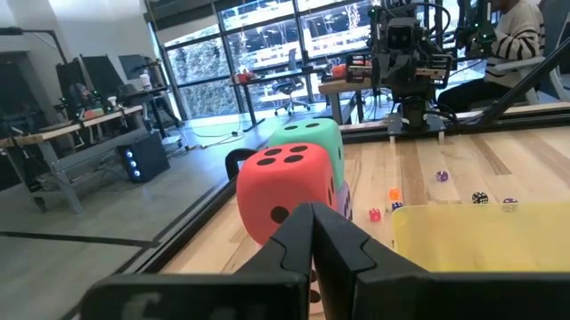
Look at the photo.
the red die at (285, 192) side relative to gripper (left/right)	left
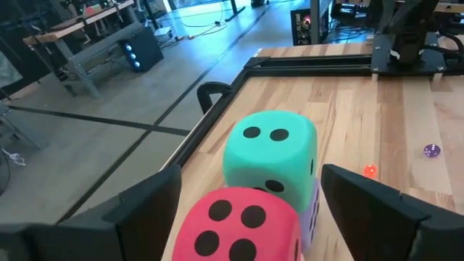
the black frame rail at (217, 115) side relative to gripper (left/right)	left
